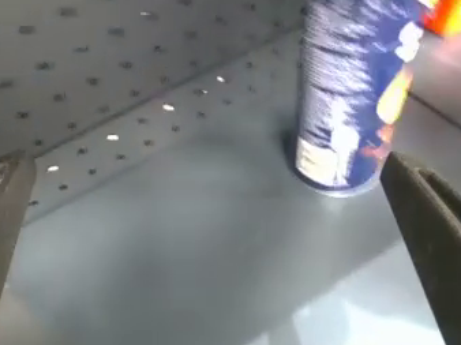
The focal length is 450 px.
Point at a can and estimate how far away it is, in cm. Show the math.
Position in the image: (362, 29)
Edges: (302, 62), (407, 69)
Size in the image = √((407 − 302)² + (69 − 62)²) = 105 px
Real size ≈ 5.3 cm
Distance from the camera = focal length × real size ÷ size in the image = 450 × 5.3 ÷ 105 = 22.7 cm
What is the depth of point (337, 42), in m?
0.22
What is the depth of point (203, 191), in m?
0.34
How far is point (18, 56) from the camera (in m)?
0.25
